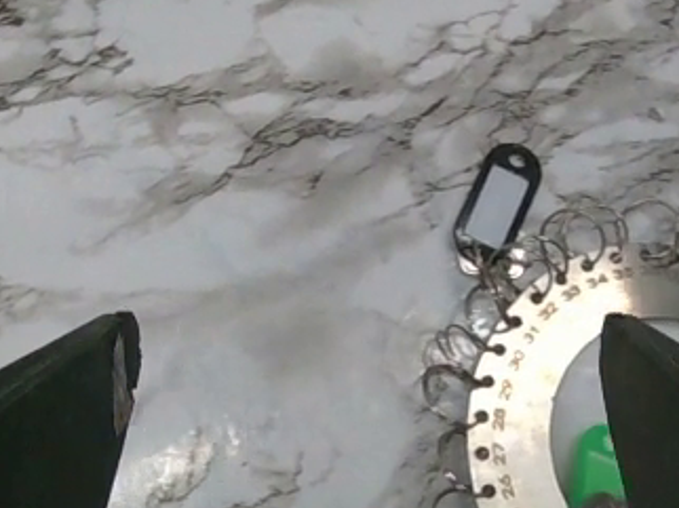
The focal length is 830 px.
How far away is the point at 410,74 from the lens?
1.003ft

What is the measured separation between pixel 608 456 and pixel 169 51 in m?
0.208

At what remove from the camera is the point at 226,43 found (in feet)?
1.000

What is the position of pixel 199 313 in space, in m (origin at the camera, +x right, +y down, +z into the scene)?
(-0.045, 0.019, 0.274)

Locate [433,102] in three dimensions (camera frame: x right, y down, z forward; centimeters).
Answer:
(3.5, -5.6, 30.3)

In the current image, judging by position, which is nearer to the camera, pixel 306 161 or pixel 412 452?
pixel 412 452

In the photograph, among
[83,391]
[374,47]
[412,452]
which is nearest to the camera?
[83,391]

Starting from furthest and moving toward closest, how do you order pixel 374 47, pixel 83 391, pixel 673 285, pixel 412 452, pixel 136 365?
pixel 374 47 > pixel 673 285 > pixel 412 452 > pixel 136 365 > pixel 83 391

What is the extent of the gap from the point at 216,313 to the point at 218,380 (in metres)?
0.022

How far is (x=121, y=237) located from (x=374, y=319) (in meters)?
0.088

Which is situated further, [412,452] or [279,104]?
[279,104]

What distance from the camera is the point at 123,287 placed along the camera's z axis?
0.275m

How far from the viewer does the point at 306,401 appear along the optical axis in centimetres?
26.8

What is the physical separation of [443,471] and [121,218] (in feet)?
0.443

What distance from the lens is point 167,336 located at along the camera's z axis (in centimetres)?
27.2

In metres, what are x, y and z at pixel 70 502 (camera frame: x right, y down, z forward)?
(-0.039, 0.036, 0.124)

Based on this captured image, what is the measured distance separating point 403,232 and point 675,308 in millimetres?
99

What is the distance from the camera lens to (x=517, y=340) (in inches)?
10.79

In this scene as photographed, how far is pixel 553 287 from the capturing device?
0.924 feet

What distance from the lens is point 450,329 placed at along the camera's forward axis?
27.7 cm

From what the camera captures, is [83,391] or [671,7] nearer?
[83,391]

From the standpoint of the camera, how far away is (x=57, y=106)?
293mm

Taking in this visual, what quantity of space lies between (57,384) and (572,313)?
7.86 inches
